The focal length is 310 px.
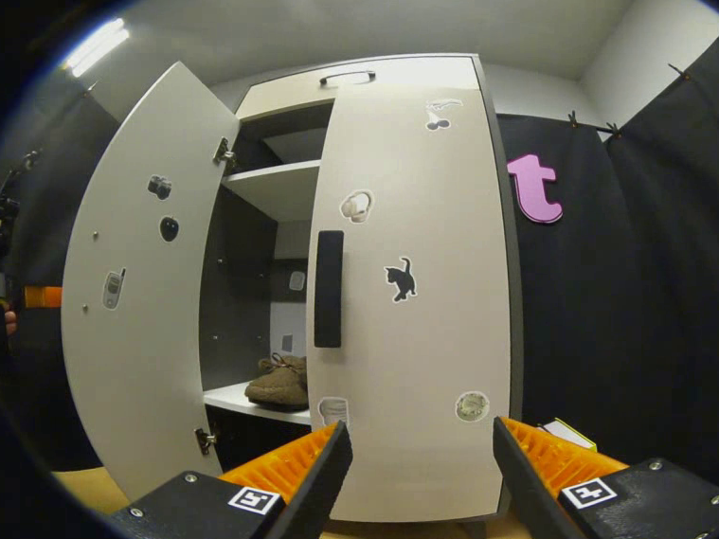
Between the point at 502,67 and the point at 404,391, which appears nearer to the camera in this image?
the point at 404,391

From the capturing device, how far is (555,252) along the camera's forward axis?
0.760 metres

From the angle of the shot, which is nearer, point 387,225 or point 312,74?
point 387,225

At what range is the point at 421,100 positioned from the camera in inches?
17.49

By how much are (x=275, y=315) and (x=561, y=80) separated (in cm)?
215.7

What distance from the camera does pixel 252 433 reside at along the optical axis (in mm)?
557

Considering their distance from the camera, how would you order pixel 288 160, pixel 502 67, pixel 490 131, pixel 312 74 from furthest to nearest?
pixel 502 67
pixel 288 160
pixel 312 74
pixel 490 131

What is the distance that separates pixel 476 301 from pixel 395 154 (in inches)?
10.66

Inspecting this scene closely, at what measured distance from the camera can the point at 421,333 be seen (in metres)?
0.360

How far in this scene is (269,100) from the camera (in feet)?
1.771

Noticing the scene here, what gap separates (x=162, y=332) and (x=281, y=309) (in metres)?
0.377

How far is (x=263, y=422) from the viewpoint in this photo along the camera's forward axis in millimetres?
609

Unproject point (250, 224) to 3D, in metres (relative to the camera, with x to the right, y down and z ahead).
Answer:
(-0.257, -0.119, 0.664)

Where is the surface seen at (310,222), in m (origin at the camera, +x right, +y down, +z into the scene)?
(-0.132, -0.140, 0.777)

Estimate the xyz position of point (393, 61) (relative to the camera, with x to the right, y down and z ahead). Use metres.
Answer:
(0.044, -0.509, 0.499)

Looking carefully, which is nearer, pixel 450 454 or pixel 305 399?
pixel 450 454

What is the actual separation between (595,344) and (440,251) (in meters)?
0.692

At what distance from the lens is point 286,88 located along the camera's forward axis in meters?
0.539

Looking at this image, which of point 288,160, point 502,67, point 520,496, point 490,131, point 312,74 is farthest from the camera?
point 502,67

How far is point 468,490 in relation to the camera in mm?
294

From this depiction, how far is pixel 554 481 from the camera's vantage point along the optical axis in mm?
64

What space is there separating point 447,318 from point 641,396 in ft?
2.796

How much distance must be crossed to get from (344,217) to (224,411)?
1.556 ft
